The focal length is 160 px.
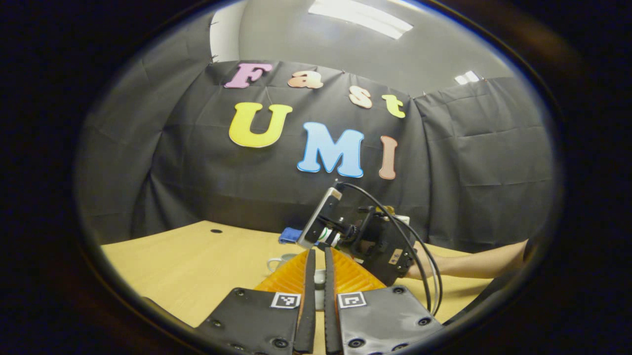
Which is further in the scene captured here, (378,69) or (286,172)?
(378,69)

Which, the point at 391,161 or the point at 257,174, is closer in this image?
the point at 257,174

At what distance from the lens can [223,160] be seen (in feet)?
2.400

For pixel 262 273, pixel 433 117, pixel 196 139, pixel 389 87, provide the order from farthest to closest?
pixel 389 87, pixel 433 117, pixel 196 139, pixel 262 273

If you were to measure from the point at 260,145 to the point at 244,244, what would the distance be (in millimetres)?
568

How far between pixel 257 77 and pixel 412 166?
1.340 m

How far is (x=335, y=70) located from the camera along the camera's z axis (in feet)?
3.283

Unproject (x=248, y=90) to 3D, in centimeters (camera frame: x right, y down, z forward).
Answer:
(-45.2, -69.3, 82.2)

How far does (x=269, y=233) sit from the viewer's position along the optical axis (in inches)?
29.76

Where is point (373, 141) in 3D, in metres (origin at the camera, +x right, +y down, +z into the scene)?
(0.370, -0.294, 0.938)

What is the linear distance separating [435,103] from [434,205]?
1011 millimetres

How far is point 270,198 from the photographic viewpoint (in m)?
0.775

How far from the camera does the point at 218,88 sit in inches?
29.97

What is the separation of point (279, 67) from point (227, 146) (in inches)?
33.81

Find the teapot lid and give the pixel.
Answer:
(319, 285)

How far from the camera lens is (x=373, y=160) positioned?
0.916m

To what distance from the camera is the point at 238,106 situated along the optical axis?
78.8cm

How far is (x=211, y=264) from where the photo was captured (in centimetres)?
29.9
